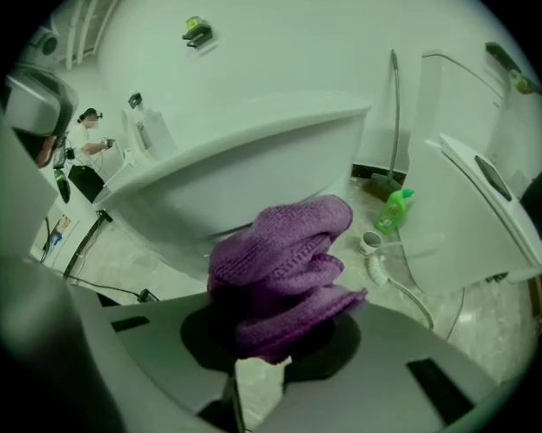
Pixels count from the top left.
Input: Of the two, pixel (362,260) and pixel (371,161), which is closest to the camera? Return JSON.
Output: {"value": "pixel (362,260)"}
Input: Quick one: depth of the cloth @ (283,257) (mm)? Return JSON.
Output: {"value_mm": 79}
Input: How far back from the lens is pixel (376,138) (mm)? Return JSON.
Output: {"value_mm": 584}
Input: If I drew a straight line from pixel (304,268) to the cloth @ (283,257), how long would it be (mm)? Return JSON.
Output: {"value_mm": 17}
Input: Which sits in front relative to the camera, pixel (389,180) or pixel (273,307)? Return JSON.
Output: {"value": "pixel (273,307)"}
Input: From pixel (273,307), how far is pixel (253,271) (mm)? Return JSON.
Output: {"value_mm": 27}
Input: From this vantage point, how far off is pixel (304,268) (mm)? Return JSON.
Output: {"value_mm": 81}
Input: Camera-to-pixel (253,271) range (mm)? Return JSON.
Output: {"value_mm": 77}
